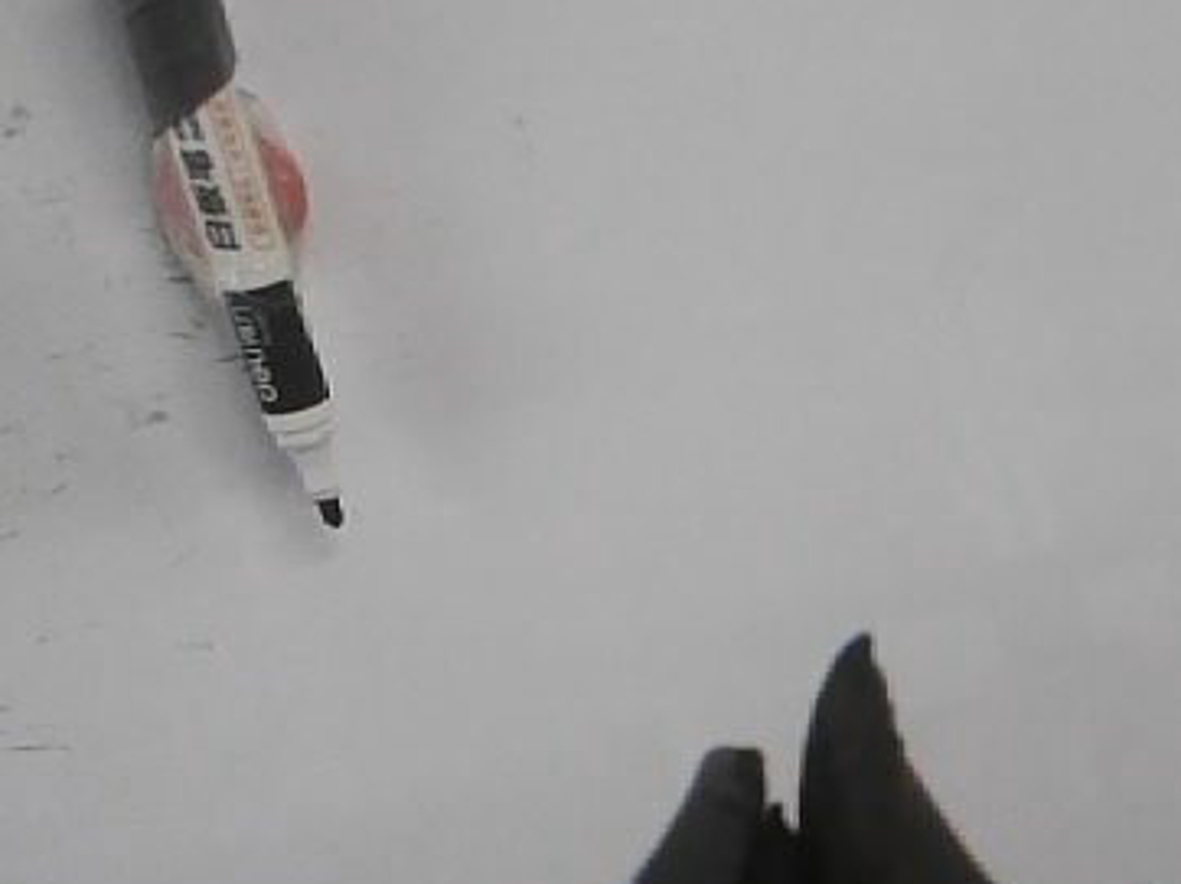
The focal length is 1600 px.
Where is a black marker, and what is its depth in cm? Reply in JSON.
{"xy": [233, 207], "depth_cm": 32.1}
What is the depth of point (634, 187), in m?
0.37
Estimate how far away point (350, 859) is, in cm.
40.6
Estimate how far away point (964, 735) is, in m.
0.44
